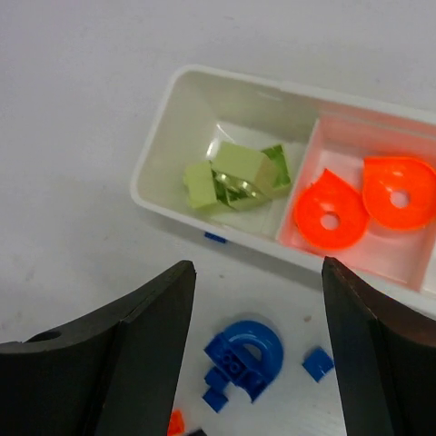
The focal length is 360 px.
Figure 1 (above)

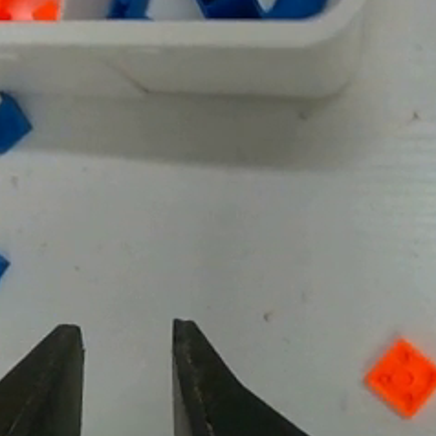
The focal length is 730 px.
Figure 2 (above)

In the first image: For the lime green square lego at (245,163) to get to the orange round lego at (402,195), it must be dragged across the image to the right.
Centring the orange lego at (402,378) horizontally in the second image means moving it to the left.
